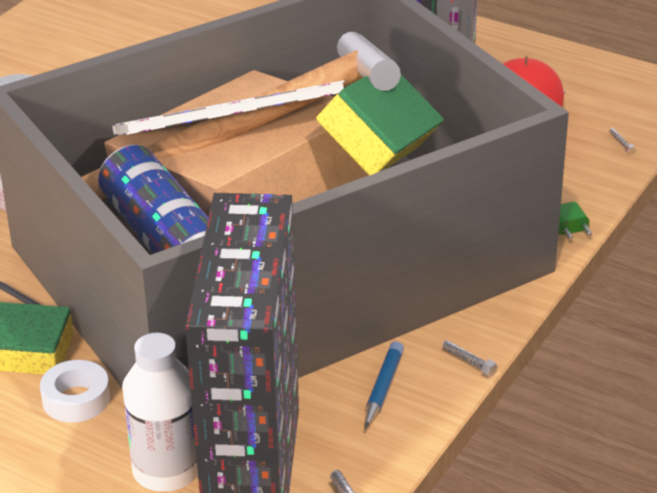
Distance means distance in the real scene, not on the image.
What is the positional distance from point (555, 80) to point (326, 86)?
34.1 centimetres

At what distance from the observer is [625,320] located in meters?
2.717

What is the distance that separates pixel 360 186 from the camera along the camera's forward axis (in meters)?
1.335

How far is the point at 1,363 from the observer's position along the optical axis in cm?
141.4

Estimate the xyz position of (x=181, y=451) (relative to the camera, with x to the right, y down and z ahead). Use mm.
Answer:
(-113, 156, 1287)

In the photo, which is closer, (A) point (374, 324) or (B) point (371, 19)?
(A) point (374, 324)

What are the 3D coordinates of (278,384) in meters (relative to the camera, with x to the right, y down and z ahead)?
(-0.035, 0.096, 1.181)

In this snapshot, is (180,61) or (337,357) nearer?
(337,357)

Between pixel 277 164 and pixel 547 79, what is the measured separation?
1.197 feet

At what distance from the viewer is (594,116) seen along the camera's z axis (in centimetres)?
172.5

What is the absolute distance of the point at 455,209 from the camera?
4.610ft

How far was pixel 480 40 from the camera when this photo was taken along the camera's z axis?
185.0 centimetres

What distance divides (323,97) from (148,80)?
0.162m

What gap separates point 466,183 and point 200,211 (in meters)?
0.221

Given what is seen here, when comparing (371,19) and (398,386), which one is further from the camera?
(371,19)

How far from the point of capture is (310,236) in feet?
4.362

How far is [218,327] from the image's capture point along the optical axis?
1.126 m
